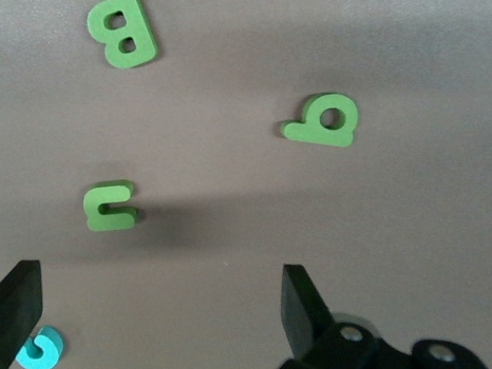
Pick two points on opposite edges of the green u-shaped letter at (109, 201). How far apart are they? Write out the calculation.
Real size ≈ 2.4 cm
Edge pixels: (107, 183), (112, 230)
Size in the image = sqrt((112 - 107)^2 + (230 - 183)^2) = 47 px
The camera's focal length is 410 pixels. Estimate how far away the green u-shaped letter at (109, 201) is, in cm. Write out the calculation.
Depth = focal length * real size / size in the image = 410 * 2.4 / 47 = 20.9 cm
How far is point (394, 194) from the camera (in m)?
0.203
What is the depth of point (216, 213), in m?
0.208
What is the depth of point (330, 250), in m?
0.211
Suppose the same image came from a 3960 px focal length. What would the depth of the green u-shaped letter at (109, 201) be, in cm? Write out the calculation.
Depth = focal length * real size / size in the image = 3960 * 2.4 / 47 = 202.2 cm
